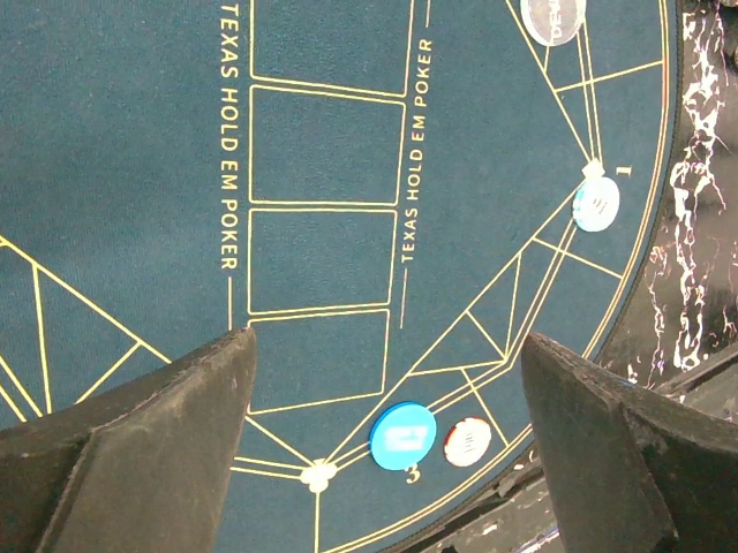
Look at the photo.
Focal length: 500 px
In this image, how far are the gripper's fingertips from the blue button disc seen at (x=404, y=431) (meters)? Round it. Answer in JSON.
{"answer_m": 0.21}
